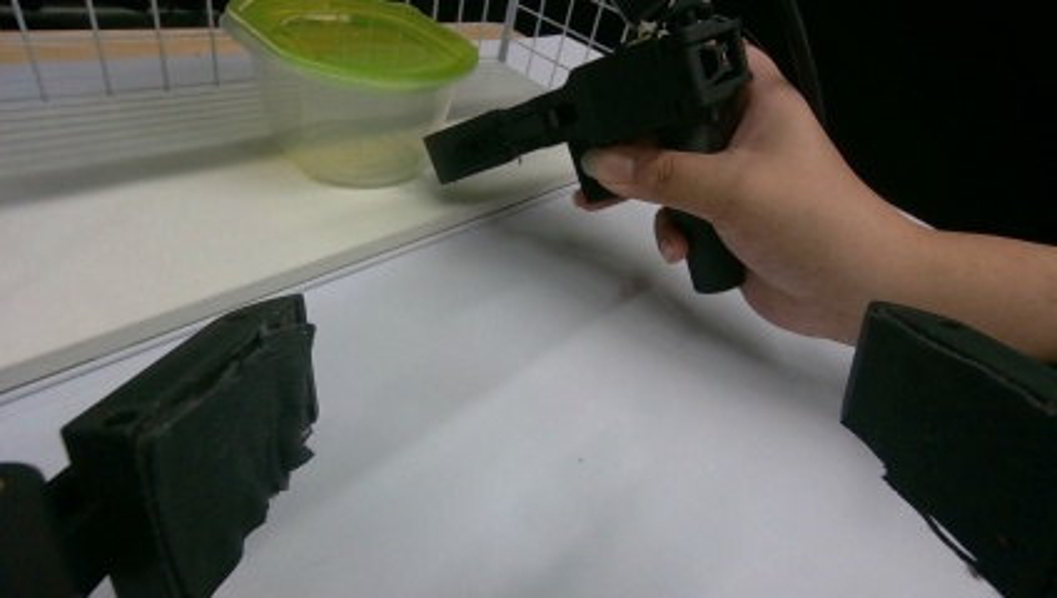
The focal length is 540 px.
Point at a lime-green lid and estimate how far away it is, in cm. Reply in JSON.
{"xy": [367, 43], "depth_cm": 27.1}
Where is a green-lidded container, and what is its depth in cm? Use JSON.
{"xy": [387, 105], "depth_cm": 23.8}
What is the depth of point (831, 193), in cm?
20.1
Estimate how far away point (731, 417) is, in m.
0.234
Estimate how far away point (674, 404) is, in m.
0.231
